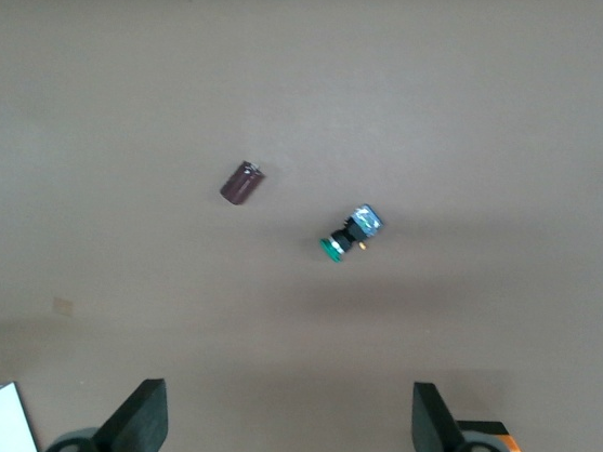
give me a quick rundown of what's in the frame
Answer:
Two small objects lie apart on a plain grey-beige surface: a dark reddish-brown cylinder and a black part with a green end and a clear bluish block at the other end. Dark gripper fingers poke in at the bottom left and bottom right. There's also a pale, bright panel with a dark edge in the bottom left corner.
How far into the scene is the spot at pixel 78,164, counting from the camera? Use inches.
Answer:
Approximately 22.7 inches
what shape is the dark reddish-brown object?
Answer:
a short cylinder
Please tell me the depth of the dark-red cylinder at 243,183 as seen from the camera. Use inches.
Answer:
Approximately 20.9 inches
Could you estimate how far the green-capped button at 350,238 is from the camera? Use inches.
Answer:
Approximately 20.6 inches
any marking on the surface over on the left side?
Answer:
a faint tan, squarish patch
